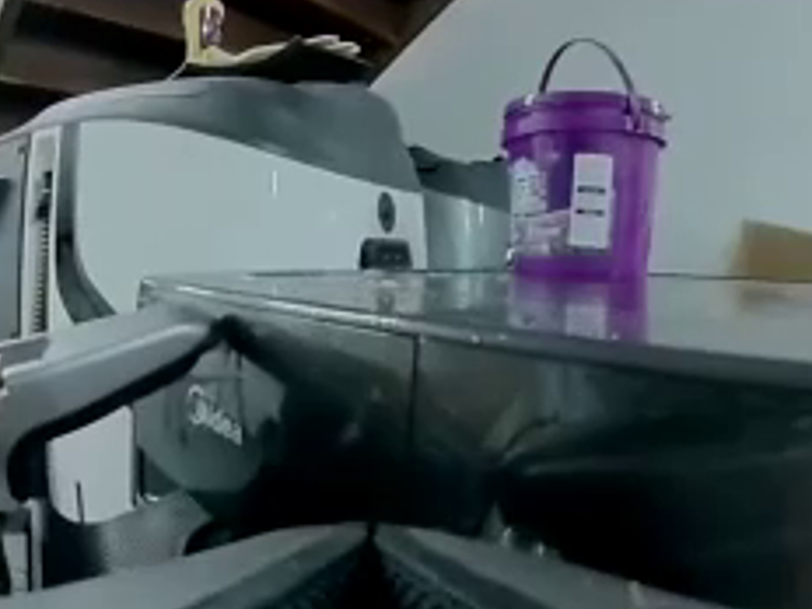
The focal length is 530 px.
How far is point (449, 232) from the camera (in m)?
1.13
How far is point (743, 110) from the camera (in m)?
1.24
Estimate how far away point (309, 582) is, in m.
0.09
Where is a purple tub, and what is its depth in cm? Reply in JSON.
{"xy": [582, 148], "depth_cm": 45.2}
